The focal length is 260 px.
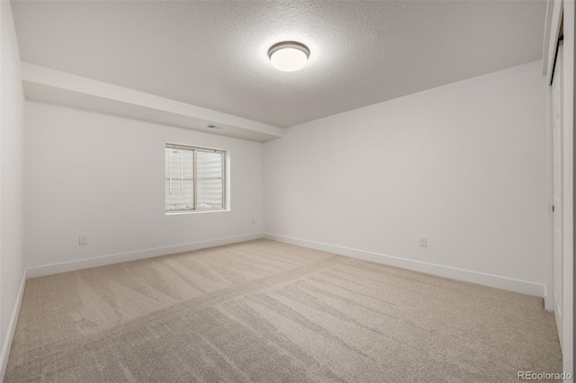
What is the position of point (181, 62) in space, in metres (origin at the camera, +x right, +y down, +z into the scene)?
(-1.10, -1.34, 2.66)

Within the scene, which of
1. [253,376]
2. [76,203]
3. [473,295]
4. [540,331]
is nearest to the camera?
[253,376]

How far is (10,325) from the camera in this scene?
1.85 meters

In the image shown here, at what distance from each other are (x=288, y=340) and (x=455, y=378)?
3.43 ft

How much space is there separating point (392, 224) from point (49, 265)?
4.65 m

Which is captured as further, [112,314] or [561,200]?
[112,314]

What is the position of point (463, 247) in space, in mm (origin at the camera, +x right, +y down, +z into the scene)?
(2135, 683, 3121)

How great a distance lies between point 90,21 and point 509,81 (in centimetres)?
405

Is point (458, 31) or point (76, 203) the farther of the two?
point (76, 203)

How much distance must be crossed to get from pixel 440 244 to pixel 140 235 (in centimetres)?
439

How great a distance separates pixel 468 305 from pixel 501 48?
2.45 metres

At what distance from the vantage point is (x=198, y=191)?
5145mm

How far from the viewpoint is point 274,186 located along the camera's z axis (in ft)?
18.5

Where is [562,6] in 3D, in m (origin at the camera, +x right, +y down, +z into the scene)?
(1.61, -1.09, 1.51)

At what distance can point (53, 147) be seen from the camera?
3361 mm

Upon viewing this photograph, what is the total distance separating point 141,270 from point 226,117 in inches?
105

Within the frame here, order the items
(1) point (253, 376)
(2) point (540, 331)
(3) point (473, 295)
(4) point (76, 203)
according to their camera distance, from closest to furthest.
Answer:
1. (1) point (253, 376)
2. (2) point (540, 331)
3. (3) point (473, 295)
4. (4) point (76, 203)

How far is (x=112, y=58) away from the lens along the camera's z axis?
2.58m

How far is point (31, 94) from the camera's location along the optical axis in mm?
3047

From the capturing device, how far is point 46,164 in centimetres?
331

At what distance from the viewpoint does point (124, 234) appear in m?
3.95

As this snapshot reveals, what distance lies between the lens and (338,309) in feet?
7.73
